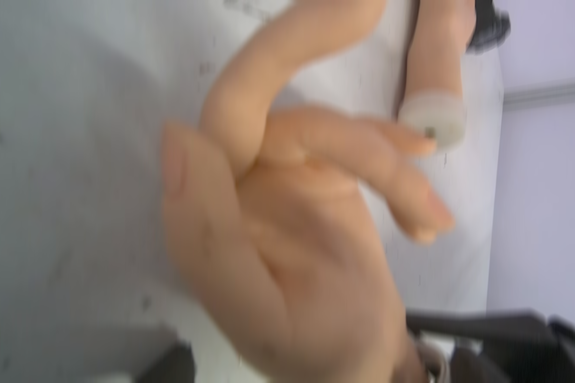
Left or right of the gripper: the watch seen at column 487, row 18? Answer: right
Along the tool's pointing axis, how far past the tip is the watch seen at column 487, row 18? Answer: approximately 33.9 centimeters
